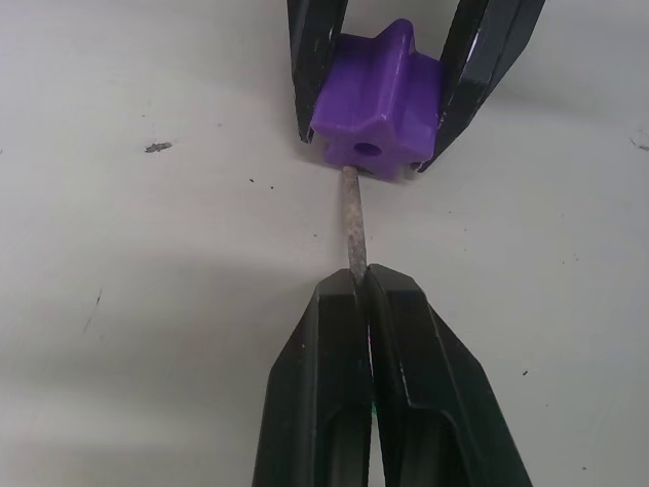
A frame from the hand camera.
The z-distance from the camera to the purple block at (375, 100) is 9.6 cm.
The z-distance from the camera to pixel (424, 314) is 7.2 cm.
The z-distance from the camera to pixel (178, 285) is 10.8 cm.
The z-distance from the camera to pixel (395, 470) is 6.4 cm.
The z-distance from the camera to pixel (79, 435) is 9.7 cm.
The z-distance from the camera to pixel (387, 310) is 7.2 cm.
